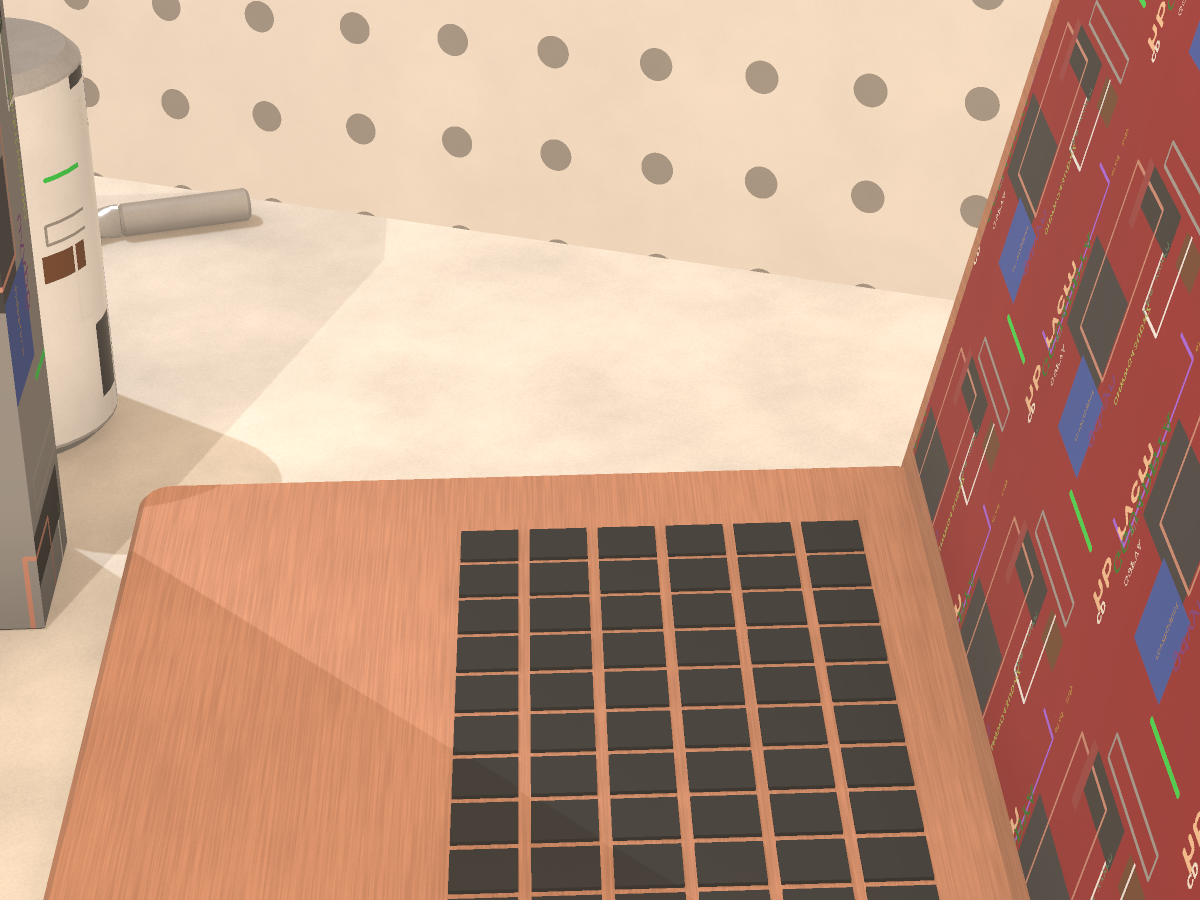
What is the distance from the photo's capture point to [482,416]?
0.896m

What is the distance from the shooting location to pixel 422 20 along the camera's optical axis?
51.61 inches

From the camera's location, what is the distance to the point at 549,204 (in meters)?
1.329

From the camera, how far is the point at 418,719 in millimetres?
722

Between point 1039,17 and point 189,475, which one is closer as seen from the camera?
point 189,475

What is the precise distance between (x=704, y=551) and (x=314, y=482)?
0.395 ft

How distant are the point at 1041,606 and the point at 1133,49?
0.135 meters

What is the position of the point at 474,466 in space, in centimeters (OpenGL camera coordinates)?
(-3.8, -0.5, -86.7)

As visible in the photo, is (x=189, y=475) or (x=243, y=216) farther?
(x=243, y=216)

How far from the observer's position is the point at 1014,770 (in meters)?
0.667

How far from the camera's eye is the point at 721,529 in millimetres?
803

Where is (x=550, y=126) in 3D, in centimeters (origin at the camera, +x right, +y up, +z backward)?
(-2.3, 14.7, -131.0)

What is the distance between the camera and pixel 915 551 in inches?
31.19

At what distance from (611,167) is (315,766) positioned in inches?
25.27

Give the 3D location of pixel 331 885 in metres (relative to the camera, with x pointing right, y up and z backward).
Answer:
(-0.062, -0.100, -0.661)

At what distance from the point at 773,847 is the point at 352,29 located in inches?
28.84

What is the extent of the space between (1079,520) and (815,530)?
0.505 ft

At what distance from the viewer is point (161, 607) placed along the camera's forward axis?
773 millimetres

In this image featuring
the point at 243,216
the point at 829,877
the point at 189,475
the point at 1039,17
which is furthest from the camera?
the point at 1039,17

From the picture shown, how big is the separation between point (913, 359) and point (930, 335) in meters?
0.019

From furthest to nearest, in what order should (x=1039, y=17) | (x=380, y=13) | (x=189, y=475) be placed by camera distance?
(x=380, y=13)
(x=1039, y=17)
(x=189, y=475)

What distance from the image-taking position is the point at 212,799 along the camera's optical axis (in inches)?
27.25

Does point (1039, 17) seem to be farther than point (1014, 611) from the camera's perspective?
Yes
